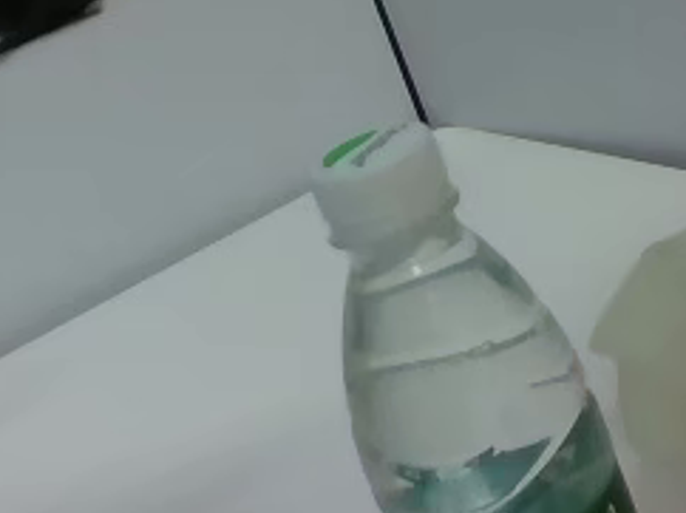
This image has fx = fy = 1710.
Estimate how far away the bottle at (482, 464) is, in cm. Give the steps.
Real size ≈ 5.9 cm
Edge pixels: (377, 504), (603, 419)
Apparent size = √((603 - 377)² + (504 - 419)²) = 241 px
Depth = focal length × real size / apparent size = 1710 × 5.9 / 241 = 41.9 cm
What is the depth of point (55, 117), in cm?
94.1
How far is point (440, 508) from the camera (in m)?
0.406
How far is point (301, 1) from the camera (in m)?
0.995
